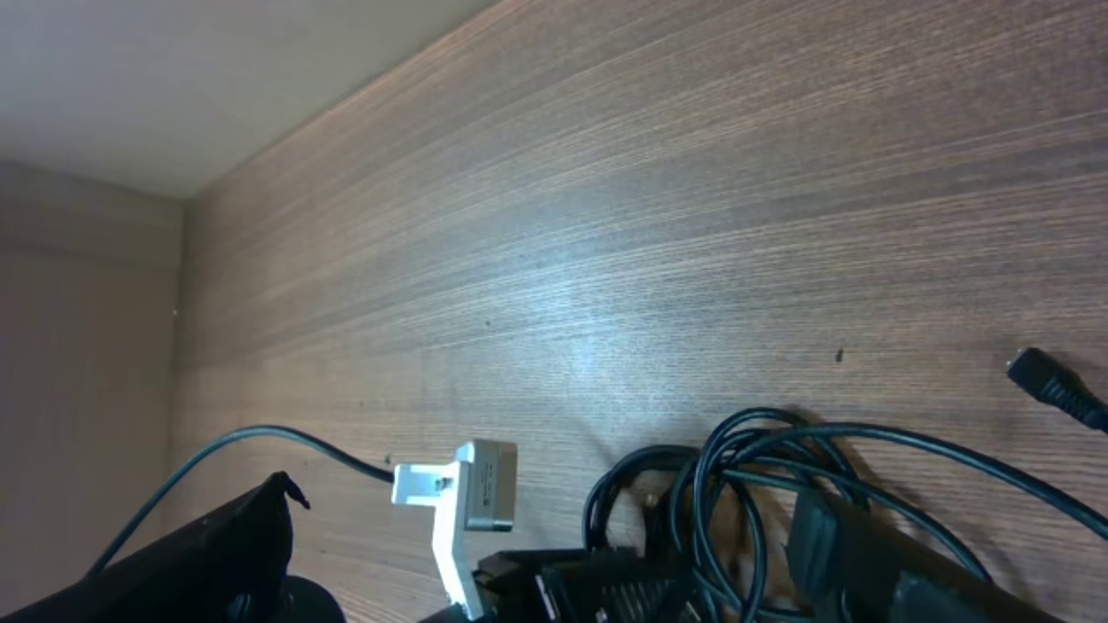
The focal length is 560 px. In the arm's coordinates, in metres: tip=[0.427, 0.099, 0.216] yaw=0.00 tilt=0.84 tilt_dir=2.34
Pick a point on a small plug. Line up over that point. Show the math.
Small plug: pixel (1041, 374)
Spot straight below the gripper: (832, 435)
Error right in the image ≈ 0.078 m
Error up in the image ≈ 0.028 m
Image right, in the arm's axes = (cos(yaw), sin(yaw)) = (cos(0.00), sin(0.00)) = (1.000, 0.000)
Image up, in the arm's axes = (-sin(yaw), cos(yaw)) = (0.000, 1.000)
Move = error right × image right + error up × image up = 0.078 × (1.000, 0.000) + 0.028 × (0.000, 1.000) = (0.078, 0.028) m
Goal = tip + move = (0.427, 0.099) + (0.078, 0.028) = (0.505, 0.127) m
Length of the move = √(0.078² + 0.028²) = 0.083 m
Lined up already (within 0.02 m)? 0.083 ≥ 0.02, so no
